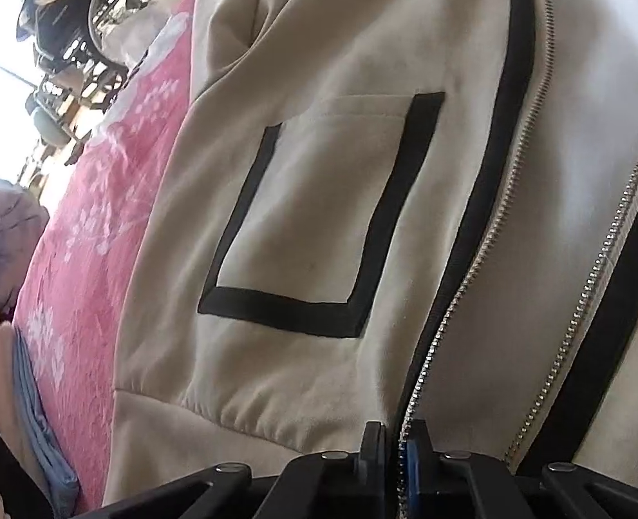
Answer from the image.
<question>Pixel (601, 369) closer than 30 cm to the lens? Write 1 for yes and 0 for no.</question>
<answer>1</answer>
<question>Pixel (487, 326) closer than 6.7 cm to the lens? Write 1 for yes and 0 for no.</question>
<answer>0</answer>
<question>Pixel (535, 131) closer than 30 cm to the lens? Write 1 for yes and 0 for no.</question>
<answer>1</answer>
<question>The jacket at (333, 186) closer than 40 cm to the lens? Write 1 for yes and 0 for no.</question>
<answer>1</answer>
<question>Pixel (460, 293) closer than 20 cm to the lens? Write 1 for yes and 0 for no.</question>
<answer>1</answer>
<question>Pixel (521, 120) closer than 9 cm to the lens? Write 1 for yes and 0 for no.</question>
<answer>0</answer>
